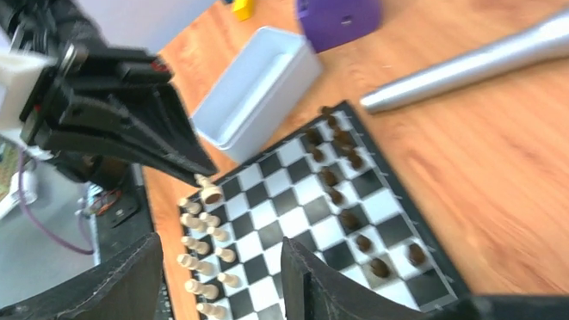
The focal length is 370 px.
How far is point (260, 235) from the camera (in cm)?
46.1
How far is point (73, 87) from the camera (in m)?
0.215
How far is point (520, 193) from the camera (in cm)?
34.4
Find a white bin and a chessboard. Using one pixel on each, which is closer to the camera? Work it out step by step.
White bin: pixel (229, 112), depth: about 59.4 cm
Chessboard: pixel (318, 193), depth: about 44.0 cm
Depths: 44.0 < 59.4
Closer to the camera: chessboard
